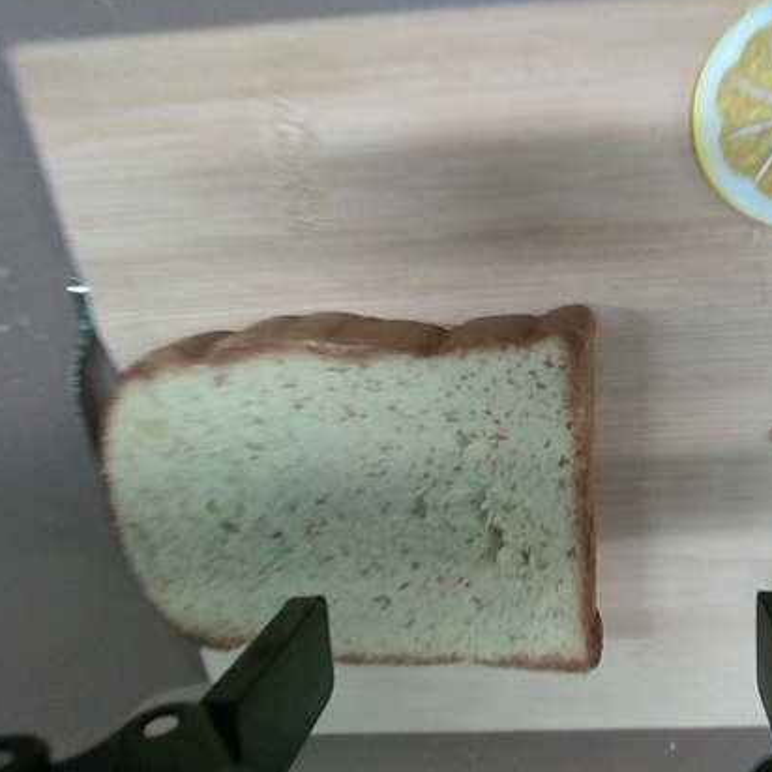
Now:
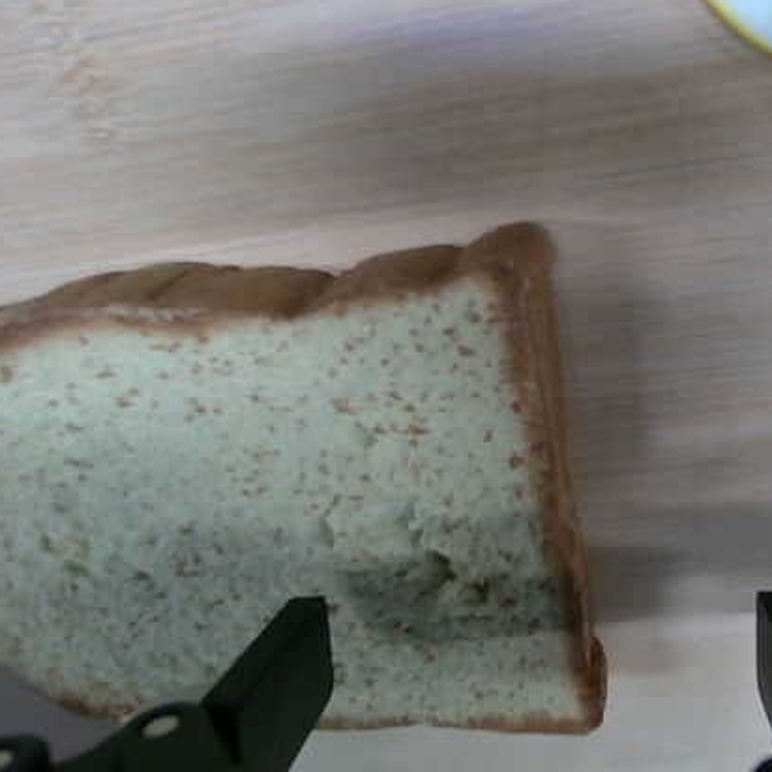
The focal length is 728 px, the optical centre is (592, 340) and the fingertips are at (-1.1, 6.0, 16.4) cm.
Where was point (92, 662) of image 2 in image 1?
[222, 601]
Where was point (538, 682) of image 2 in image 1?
[557, 629]
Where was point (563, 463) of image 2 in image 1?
[589, 468]
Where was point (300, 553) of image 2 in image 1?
[400, 522]
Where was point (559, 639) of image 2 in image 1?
[576, 595]
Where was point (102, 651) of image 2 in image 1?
[233, 592]
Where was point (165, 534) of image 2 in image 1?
[304, 503]
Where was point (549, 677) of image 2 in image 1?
[566, 625]
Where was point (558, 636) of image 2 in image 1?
[576, 592]
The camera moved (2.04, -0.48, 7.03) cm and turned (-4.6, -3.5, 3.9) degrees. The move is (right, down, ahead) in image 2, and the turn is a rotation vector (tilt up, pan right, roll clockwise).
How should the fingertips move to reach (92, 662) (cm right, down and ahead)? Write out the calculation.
Same point in image 1: (222, 601)
Lens distortion: small
Without the rotation = (222, 601) rotated by (4.6, 3.5, -3.9) degrees = (300, 552)
Parallax in x = 300 - 92 = 208 px
Pixels from centre = 300 - 592 = -292 px
Depth = (focal length × move right - pixels from centre × move ahead) / parallax = (728 × 2.04 - (-292) × 7.03) / 208 = (1485.12 - (-2052.76)) / 208 = 3537.88 / 208 = 17.0 cm
Right of the camera = (x - centre x) × depth / focal length = (92 - 592) × 17.0 / 728 = -11.7 cm
Down from the camera = (y - centre y) × depth / focal length = (662 - 340) × 17.0 / 728 = 7.5 cm
Offset = (right, down, depth) - fingertips = (-11.7, 7.5, 17.0) - (-1.1, 6.0, 16.4) = (-10.6, 1.5, 0.6) cm
If I closed now, would that point be between the fingertips? no
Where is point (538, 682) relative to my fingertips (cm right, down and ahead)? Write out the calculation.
Same point in image 1: (557, 629)
Lens distortion: small
Without the rotation = (557, 629) rotated by (4.6, 3.5, -3.9) degrees = (619, 563)
Parallax in y = 563 - 682 = -119 px
Pixels from centre = 563 - 340 = 223 px
Depth = (focal length × move down - pixels from centre × move ahead) / parallax = (728 × (-0.48) - 223 × 7.03) / (-119) = (-349.44 - 1567.69) / (-119) = -1917.13 / (-119) = 16.1 cm
Right of the camera = (x - centre x) × depth / focal length = (538 - 592) × 16.1 / 728 = -1.2 cm
Down from the camera = (y - centre y) × depth / focal length = (682 - 340) × 16.1 / 728 = 7.6 cm
Offset = (right, down, depth) - fingertips = (-1.2, 7.6, 16.1) - (-1.1, 6.0, 16.4) = (-0.1, 1.6, -0.3) cm
If I closed now, would that point be between the fingertips? maybe
